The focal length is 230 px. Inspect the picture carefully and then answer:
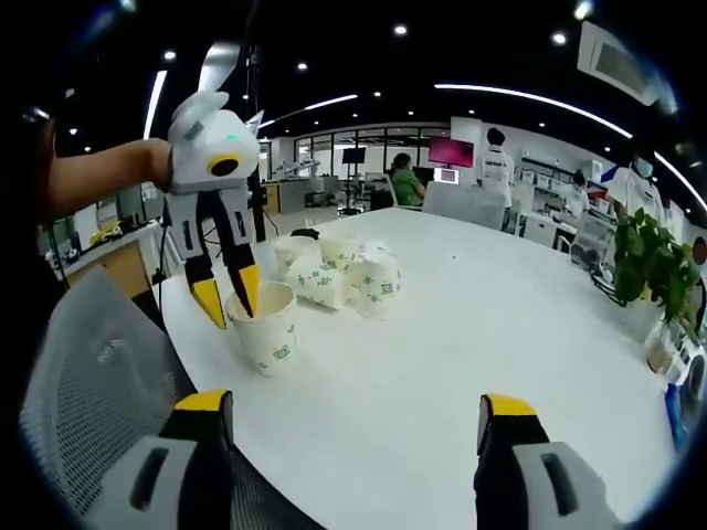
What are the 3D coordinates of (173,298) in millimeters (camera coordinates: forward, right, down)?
(318, -321, 41)

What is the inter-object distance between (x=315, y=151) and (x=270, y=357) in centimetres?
507.5

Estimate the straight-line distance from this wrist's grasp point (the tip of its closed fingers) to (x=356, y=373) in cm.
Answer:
10.8

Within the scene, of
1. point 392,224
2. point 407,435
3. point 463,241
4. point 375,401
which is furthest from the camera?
point 392,224

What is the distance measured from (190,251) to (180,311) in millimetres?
201

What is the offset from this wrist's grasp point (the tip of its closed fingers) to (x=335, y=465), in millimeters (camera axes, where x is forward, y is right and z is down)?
(11, -27, 95)

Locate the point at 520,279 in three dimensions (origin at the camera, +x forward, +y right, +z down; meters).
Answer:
(0.393, 0.342, 0.009)

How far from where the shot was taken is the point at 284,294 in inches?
9.12

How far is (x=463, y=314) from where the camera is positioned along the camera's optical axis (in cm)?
30.8

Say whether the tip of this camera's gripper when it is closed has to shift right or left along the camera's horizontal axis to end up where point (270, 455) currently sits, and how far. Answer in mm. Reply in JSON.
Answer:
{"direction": "left", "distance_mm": 82}

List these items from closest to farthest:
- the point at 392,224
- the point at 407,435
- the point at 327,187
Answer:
the point at 407,435, the point at 392,224, the point at 327,187

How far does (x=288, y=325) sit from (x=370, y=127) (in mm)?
4943

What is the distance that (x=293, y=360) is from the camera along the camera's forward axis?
0.222 meters

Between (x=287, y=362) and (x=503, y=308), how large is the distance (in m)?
0.321

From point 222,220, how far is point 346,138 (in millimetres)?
4900

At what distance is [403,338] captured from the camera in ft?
0.888

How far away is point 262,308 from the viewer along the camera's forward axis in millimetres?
238

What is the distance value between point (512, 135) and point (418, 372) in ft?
14.783

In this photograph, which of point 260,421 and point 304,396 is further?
point 304,396

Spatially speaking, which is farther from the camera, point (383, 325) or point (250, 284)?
point (383, 325)

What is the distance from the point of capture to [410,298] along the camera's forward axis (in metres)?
0.342

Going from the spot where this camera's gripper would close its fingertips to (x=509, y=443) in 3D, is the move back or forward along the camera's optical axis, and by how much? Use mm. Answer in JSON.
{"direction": "back", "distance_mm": 73}

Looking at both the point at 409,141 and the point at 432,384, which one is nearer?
the point at 432,384

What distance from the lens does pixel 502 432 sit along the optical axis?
0.063 m

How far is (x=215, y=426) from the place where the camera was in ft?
0.198

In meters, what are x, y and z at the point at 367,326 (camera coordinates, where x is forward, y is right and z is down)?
(0.290, 0.015, 0.064)

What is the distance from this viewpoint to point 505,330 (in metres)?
0.273
